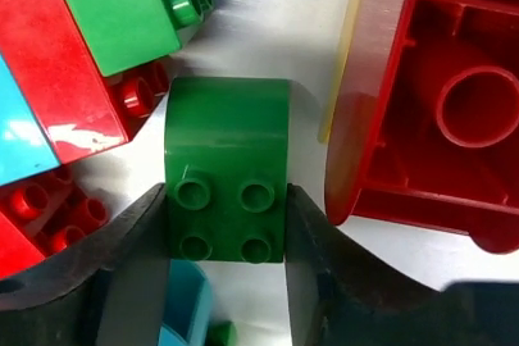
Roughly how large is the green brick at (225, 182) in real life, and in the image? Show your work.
True size ≈ 4.9 cm
Opposite edges: (223, 260), (228, 79)
Size in pixels = √((228 − 223)² + (260 − 79)²) = 181 px
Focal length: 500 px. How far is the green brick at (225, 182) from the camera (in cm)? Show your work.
Depth = focal length × true size ÷ size in pixels = 500 × 4.9 ÷ 181 = 13.5 cm
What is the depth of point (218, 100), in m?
0.13
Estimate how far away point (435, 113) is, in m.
0.08
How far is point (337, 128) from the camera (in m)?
0.11
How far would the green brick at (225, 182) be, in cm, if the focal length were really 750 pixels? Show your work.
Depth = focal length × true size ÷ size in pixels = 750 × 4.9 ÷ 181 = 20.3 cm
